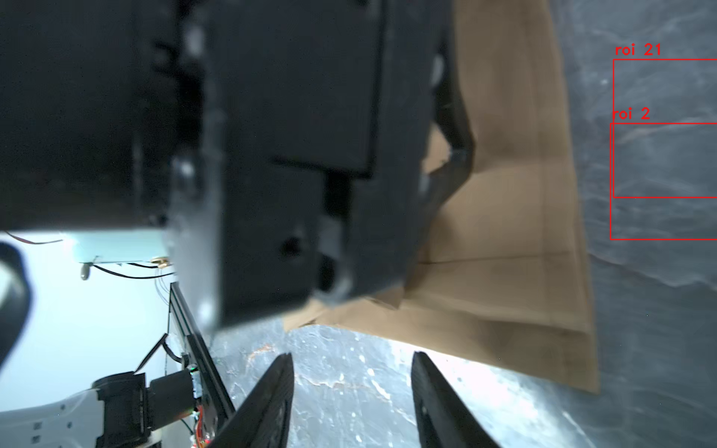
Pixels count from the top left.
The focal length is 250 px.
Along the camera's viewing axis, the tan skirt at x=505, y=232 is 11 cm out.
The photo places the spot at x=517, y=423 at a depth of 10 cm.
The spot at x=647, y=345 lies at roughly 8 cm from the camera.
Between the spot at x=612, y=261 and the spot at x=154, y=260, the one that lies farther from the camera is the spot at x=154, y=260.
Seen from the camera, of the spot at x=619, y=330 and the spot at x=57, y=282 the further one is the spot at x=57, y=282.
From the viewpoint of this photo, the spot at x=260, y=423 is 6 cm away.
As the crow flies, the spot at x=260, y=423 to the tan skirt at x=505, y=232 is 11 cm.
